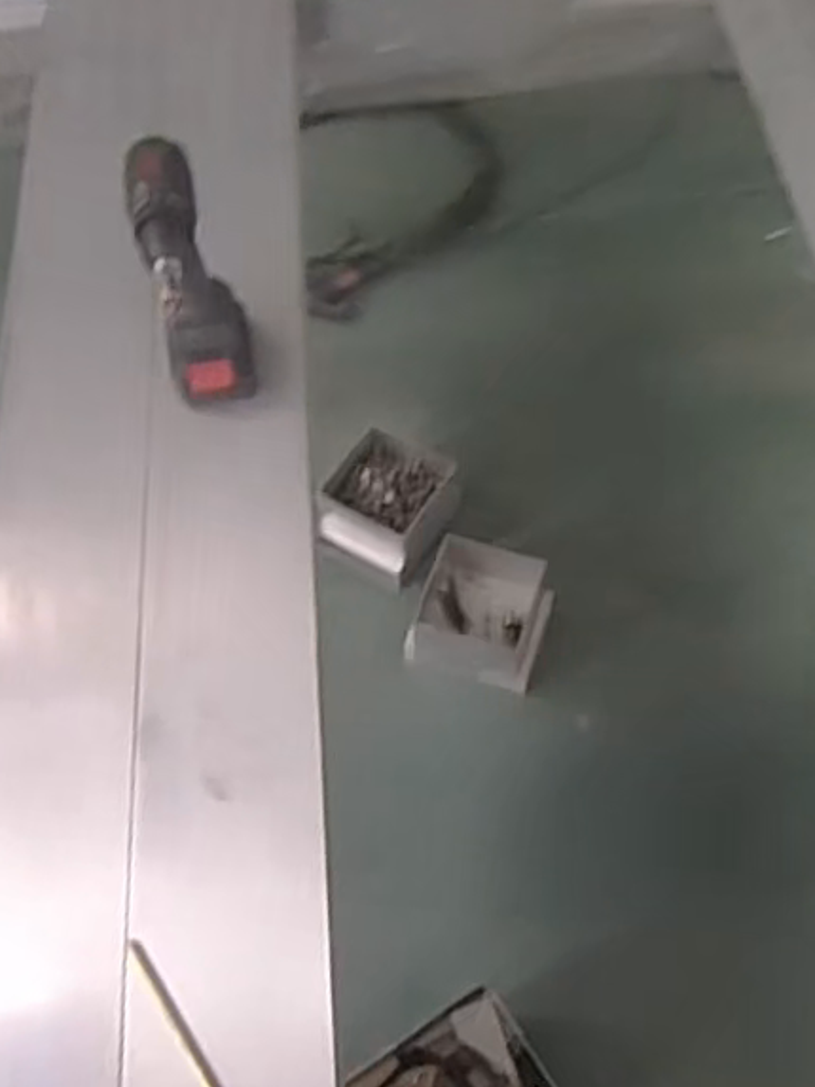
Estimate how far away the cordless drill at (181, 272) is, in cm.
95.9
